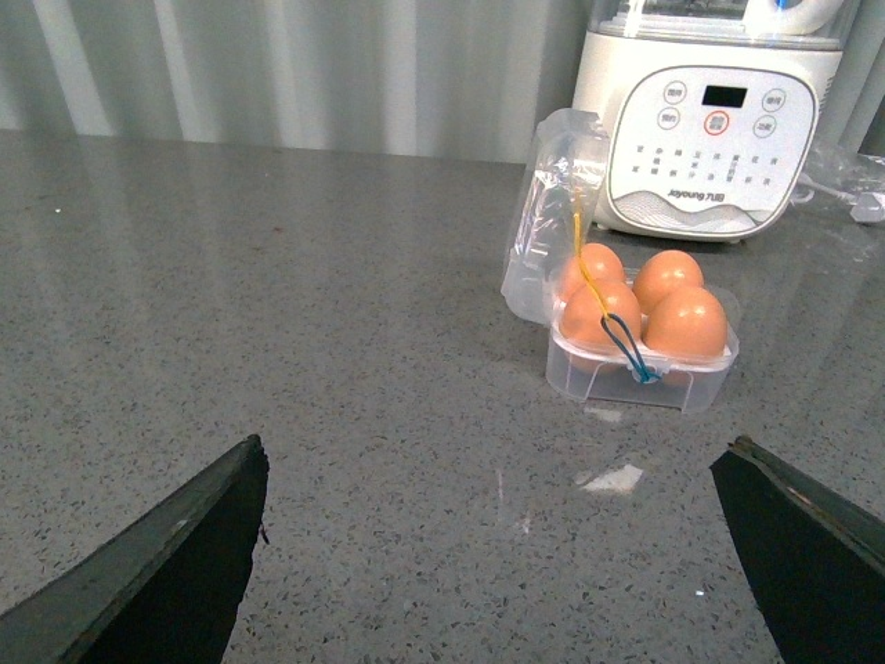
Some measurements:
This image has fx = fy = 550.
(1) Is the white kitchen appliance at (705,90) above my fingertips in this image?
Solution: Yes.
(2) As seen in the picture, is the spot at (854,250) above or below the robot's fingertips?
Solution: The spot at (854,250) appears above the robot's fingertips in the picture.
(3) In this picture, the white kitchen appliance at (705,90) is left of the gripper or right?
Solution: Easy: right.
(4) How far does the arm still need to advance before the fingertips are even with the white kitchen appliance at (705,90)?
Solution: I'd say 38.8 cm.
